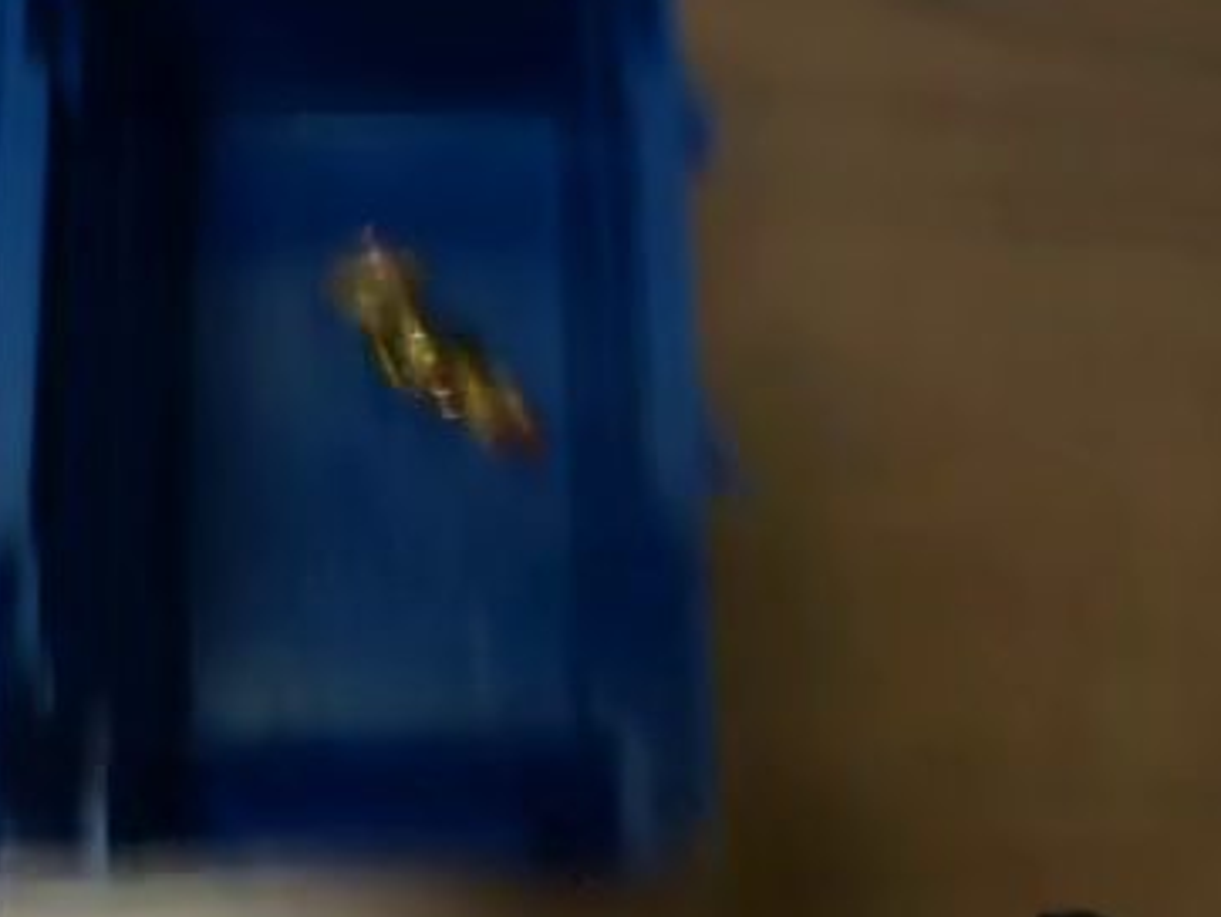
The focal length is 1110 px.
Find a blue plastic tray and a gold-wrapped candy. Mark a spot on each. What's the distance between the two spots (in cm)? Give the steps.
Blue plastic tray: pixel (345, 618), depth ≈ 22.6 cm
Gold-wrapped candy: pixel (436, 365), depth ≈ 23.1 cm
Difference in the image plane ≈ 5.6 cm
Depth difference = 23.1 − 22.6 = 0.5 cm
Distance = √(difference in the image plane² + depth difference²) = √(5.6² + 0.5²) = 5.6 cm
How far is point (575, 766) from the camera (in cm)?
21.9
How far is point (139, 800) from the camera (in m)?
0.193
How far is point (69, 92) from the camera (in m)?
0.162
